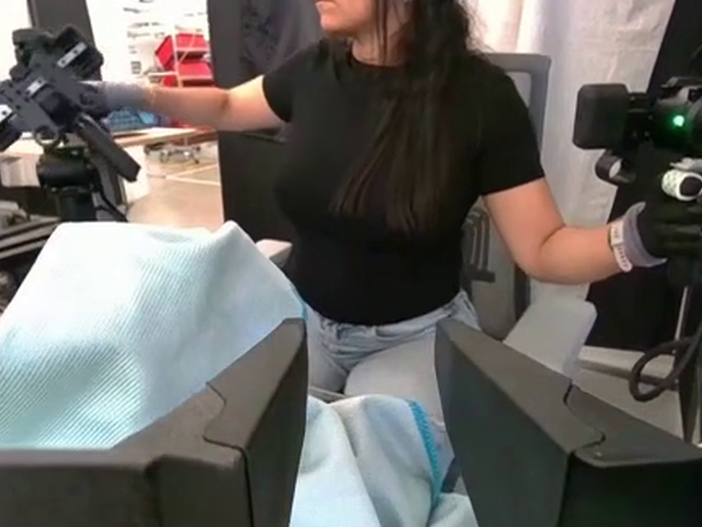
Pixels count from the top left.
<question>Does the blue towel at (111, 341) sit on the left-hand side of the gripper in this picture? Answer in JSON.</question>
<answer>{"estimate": true}</answer>
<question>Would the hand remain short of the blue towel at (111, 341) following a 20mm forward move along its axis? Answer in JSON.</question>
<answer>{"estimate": true}</answer>
